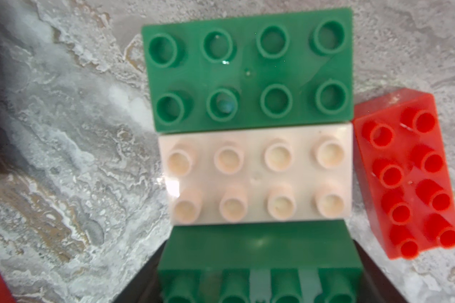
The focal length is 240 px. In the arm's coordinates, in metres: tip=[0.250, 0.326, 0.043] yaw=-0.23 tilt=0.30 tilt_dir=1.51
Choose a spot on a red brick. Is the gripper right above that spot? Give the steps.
Red brick: pixel (406, 173)
Where the gripper would land: (262, 209)
Error right in the image ≈ 0.060 m
Error up in the image ≈ 0.027 m
Image right, in the arm's axes = (cos(yaw), sin(yaw)) = (cos(-0.23), sin(-0.23)) = (0.974, -0.228)
Image up, in the arm's axes = (-sin(yaw), cos(yaw)) = (0.228, 0.974)
Move = error right × image right + error up × image up = 0.060 × (0.974, -0.228) + 0.027 × (0.228, 0.974) = (0.065, 0.013) m
Goal = tip + move = (0.250, 0.326) + (0.065, 0.013) = (0.315, 0.339) m
Length of the move = √(0.065² + 0.013²) = 0.066 m
Lined up (within 0.02 m)? 0.066 ≥ 0.02, so no
